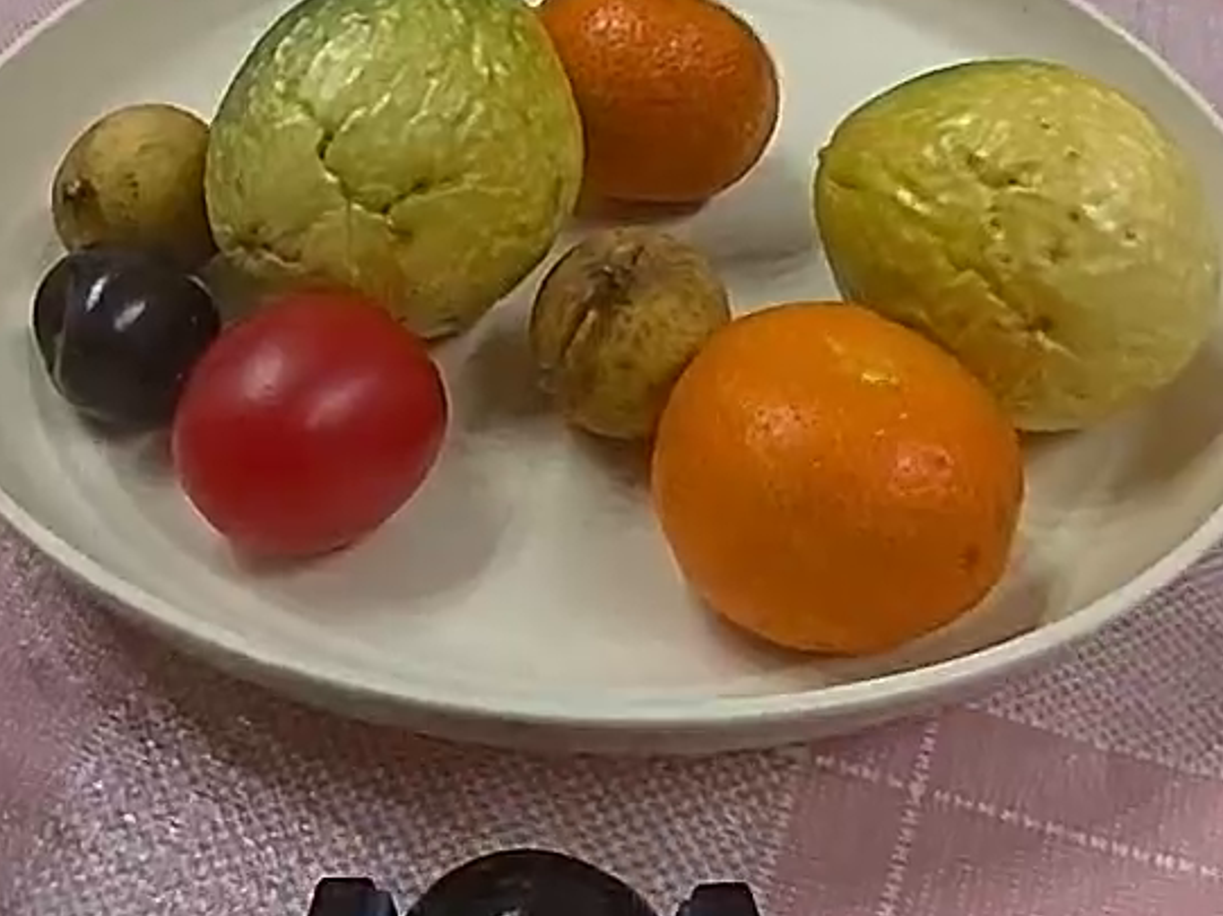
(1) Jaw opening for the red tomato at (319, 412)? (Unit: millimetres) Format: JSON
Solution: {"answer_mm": 30}
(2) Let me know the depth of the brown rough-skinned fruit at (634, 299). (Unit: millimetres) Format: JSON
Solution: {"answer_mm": 158}
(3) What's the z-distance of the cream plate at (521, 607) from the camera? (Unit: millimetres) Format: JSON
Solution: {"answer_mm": 158}
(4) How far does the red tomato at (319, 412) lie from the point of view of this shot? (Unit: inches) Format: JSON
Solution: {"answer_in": 5.8}
